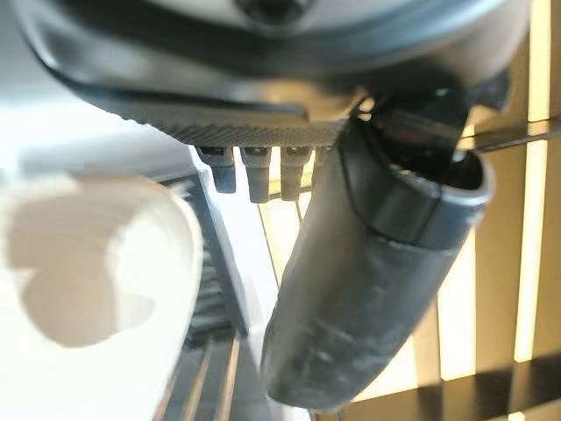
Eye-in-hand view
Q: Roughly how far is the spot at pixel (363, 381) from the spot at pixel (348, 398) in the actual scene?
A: ~0.8 centimeters
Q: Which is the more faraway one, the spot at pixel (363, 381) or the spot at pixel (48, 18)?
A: the spot at pixel (363, 381)
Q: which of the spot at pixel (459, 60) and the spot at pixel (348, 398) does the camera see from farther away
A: the spot at pixel (348, 398)
